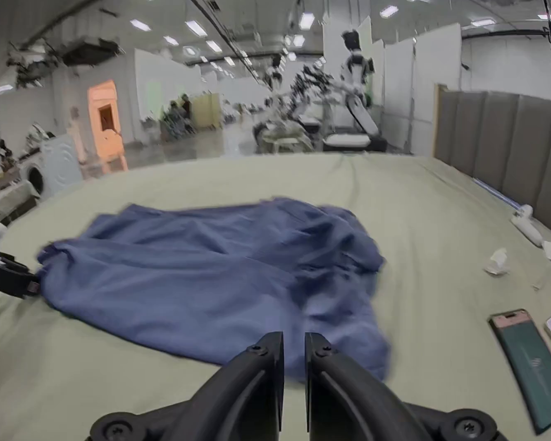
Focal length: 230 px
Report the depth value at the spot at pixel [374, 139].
89.8 inches
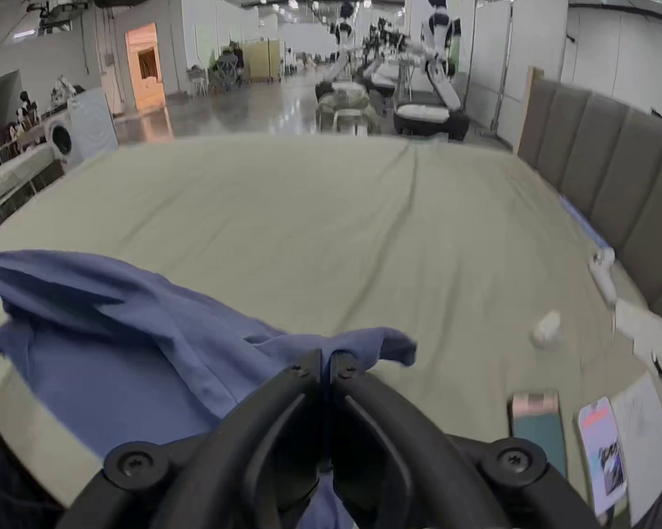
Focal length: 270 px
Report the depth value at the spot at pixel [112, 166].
29.9 inches
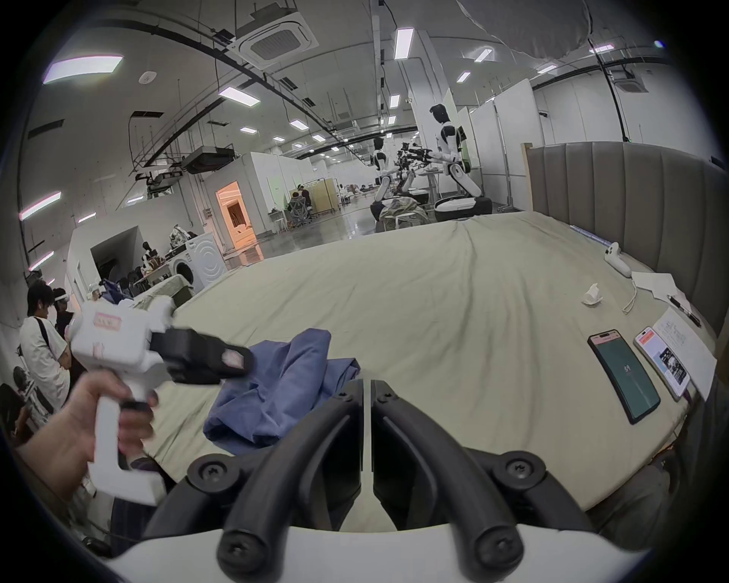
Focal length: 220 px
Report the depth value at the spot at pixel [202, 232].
229.5 inches
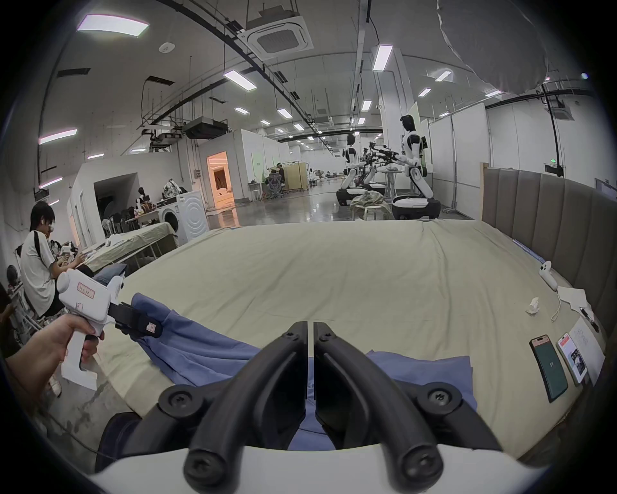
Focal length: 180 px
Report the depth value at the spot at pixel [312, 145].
266.1 inches
